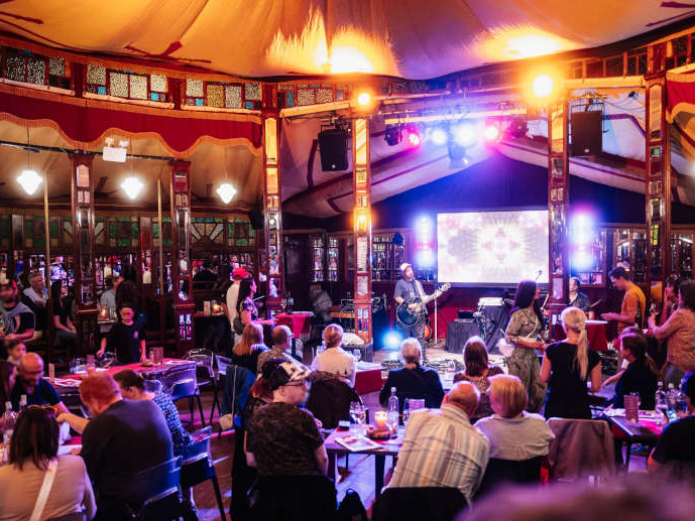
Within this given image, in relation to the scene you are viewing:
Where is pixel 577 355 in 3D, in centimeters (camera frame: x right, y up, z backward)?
(172, -71, -478)

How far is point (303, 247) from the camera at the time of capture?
15.4m

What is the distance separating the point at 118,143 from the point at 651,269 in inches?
329

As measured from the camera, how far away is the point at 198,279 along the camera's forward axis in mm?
12839

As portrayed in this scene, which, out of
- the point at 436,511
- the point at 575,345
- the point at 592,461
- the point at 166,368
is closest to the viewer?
the point at 436,511

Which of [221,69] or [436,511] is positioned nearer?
[436,511]

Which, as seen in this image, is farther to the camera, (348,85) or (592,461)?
(348,85)

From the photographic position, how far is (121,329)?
6.55 m

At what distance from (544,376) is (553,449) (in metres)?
1.05

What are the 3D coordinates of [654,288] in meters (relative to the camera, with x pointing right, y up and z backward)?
(4.29, -0.39, -8.95)

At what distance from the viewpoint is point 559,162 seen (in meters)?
8.88

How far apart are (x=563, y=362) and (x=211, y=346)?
6.86 m

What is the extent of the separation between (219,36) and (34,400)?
533 cm

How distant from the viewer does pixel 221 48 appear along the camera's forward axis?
849cm

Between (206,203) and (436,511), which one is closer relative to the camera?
(436,511)

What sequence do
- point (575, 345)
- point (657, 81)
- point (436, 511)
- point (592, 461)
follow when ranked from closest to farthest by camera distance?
point (436, 511), point (592, 461), point (575, 345), point (657, 81)

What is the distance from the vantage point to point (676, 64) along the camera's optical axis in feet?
25.6

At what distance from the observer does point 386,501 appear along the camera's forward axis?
273 cm

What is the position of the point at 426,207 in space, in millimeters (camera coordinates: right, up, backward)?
(1792, 1220, -14483)

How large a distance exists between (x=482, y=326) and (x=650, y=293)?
141 inches

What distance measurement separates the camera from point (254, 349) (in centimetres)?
519

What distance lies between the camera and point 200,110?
31.4 feet

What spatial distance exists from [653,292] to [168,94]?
7609mm
